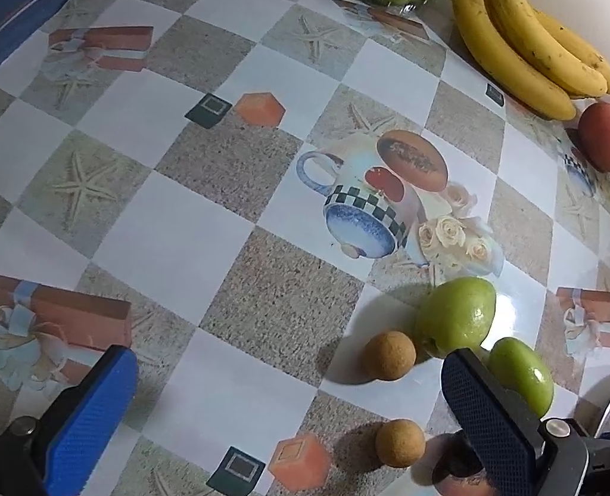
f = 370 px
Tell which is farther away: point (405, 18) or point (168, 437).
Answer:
I'd go with point (405, 18).
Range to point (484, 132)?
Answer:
25.4 centimeters.
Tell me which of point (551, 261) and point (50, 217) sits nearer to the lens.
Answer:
Point (50, 217) is nearer the lens.
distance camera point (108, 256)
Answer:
The camera is 16.9 centimeters from point (108, 256).
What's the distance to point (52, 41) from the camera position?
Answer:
Estimated at 20.2 centimeters.
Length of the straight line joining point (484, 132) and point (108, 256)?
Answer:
Looks like 27.5 centimeters.
